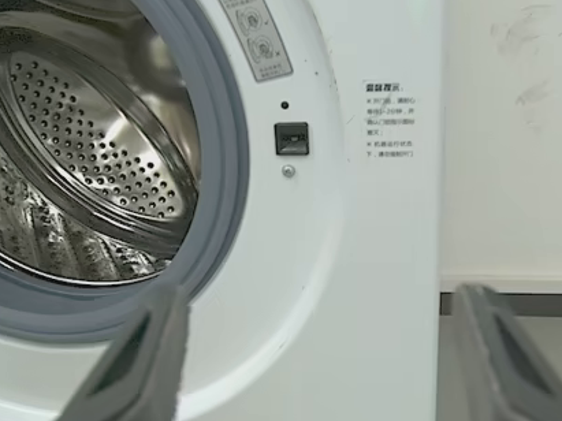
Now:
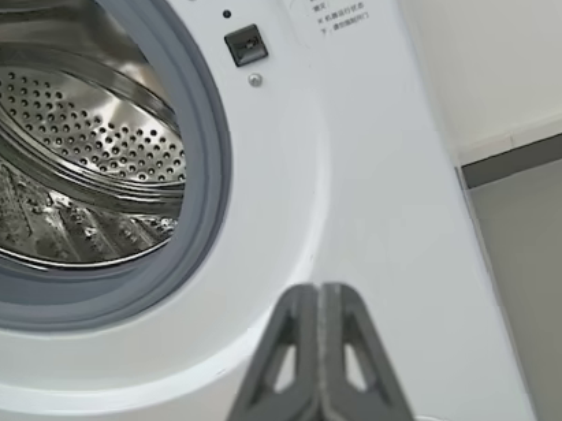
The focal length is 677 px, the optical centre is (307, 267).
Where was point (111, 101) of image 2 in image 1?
[120, 121]
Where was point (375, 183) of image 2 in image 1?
[363, 300]
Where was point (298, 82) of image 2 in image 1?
[327, 187]
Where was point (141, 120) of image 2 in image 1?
[142, 149]
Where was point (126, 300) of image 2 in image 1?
[78, 327]
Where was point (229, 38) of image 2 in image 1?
[278, 127]
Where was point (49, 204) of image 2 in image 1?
[24, 197]
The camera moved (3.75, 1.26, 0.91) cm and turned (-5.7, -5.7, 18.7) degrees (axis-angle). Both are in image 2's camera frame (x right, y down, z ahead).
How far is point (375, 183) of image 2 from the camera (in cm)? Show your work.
In image 1: (363, 300)
Lens distortion: small
Corrected for the turn = (363, 300) rotated by (5.7, 5.7, -18.7) degrees = (427, 203)
Parallax in x = 427 − 375 = 52 px
Pixels from centre = 427 − 307 = 120 px
Depth = (focal length × move right − pixels from centre × move ahead) / parallax = (677 × 3.75 − 120 × 0.91) / 52 = (2538.75 − 109.2) / 52 = 2429.55 / 52 = 46.7 cm
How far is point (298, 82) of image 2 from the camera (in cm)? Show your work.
In image 1: (327, 187)
Lens distortion: small
Corrected for the turn = (327, 187) rotated by (5.7, 5.7, -18.7) degrees = (356, 105)
Parallax in x = 356 − 298 = 58 px
Pixels from centre = 356 − 307 = 49 px
Depth = (focal length × move right − pixels from centre × move ahead) / parallax = (677 × 3.75 − 49 × 0.91) / 58 = (2538.75 − 44.59) / 58 = 2494.16 / 58 = 43.0 cm
